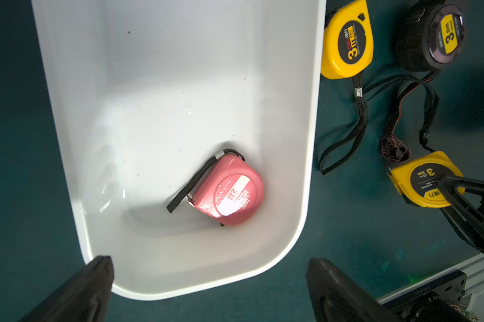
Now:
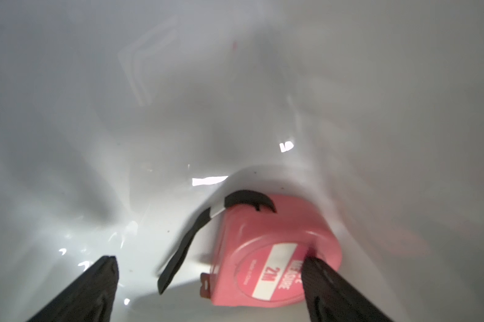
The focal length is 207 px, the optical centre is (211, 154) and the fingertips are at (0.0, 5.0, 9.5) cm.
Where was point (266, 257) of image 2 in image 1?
[234, 182]
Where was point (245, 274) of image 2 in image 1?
[221, 189]
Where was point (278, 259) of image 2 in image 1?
[239, 185]
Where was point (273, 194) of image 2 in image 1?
[240, 152]
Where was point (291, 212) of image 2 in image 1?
[247, 163]
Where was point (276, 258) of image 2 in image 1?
[238, 185]
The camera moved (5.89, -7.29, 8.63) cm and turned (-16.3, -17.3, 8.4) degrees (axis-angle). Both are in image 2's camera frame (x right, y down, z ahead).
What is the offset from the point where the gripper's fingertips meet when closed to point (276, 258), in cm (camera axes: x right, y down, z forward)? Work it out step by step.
Match in image 1: (238, 185)
Lens distortion: small
Without the rotation = (238, 185) rotated by (16.3, 17.3, -8.4) degrees = (307, 116)
Parallax in y = 116 − 258 = -142 px
Pixels from centre = 116 − 154 = -38 px
Depth = (focal length × move down − pixels from centre × move ahead) / parallax = (207 × (-7.29) − (-38) × 8.63) / (-142) = (-1509.03 − (-327.94)) / (-142) = -1181.09 / (-142) = 8.3 cm
Right of the camera ≈ 2.6 cm
Down from the camera ≈ 4.0 cm
From the fingertips = (right, down, depth) − fingertips = (2.6, 4.0, 8.3) − (0.0, 5.0, 9.5) = (2.6, -1.0, -1.2) cm
Is that point where the fingertips would close? maybe
